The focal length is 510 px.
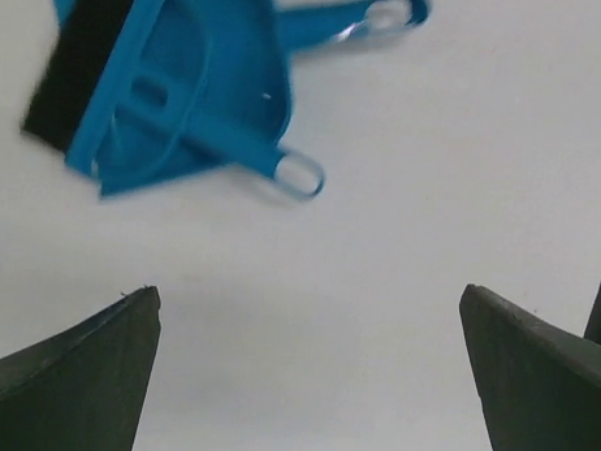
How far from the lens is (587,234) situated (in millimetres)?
292

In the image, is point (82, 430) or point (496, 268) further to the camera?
point (496, 268)

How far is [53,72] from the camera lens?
267 mm

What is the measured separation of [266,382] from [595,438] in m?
0.245

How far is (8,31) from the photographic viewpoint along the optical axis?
0.876 feet

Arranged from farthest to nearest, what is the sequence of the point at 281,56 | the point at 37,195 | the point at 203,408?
the point at 203,408
the point at 37,195
the point at 281,56

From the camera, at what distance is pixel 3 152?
27.8cm

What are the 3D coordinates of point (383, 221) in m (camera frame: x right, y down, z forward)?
(0.047, -0.002, 0.288)

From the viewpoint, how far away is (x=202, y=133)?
259 mm

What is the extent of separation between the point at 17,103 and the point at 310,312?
196 mm

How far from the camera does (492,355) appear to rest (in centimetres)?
12.1

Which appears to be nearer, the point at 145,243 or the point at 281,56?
the point at 281,56

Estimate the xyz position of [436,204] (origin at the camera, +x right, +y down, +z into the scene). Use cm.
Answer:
(7.7, -1.2, 28.7)

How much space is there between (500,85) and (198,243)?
0.189 m

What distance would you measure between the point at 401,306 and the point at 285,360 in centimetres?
7.6

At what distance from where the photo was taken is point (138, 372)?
0.128 metres

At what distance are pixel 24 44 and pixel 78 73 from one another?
3.4 cm

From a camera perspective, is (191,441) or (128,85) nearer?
(128,85)

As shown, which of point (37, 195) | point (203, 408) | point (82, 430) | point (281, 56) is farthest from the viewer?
point (203, 408)

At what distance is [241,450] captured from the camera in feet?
1.023

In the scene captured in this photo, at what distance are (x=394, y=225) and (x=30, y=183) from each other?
0.202m

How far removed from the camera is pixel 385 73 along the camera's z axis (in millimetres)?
273

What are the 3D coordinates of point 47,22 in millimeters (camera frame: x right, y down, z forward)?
(-131, -105, 266)
